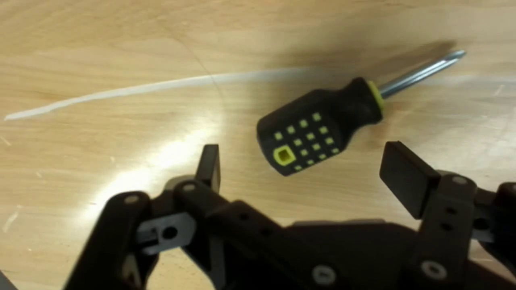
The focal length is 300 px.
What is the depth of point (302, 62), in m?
0.165
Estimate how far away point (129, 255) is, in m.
0.085
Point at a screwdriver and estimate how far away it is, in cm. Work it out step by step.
Pixel: (305, 132)
Opposite edges: (263, 153), (465, 52)
Apparent size = √((465 − 263)² + (153 − 52)²) = 226 px
Actual size ≈ 11.2 cm
Depth = focal length × actual size / apparent size = 300 × 11.2 / 226 = 14.9 cm
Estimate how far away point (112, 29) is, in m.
0.173
